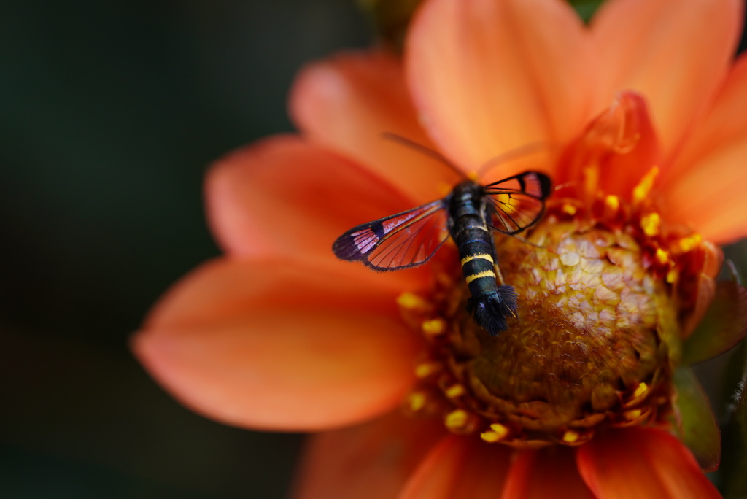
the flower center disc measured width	2 cm
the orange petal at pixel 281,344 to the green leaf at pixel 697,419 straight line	3 cm
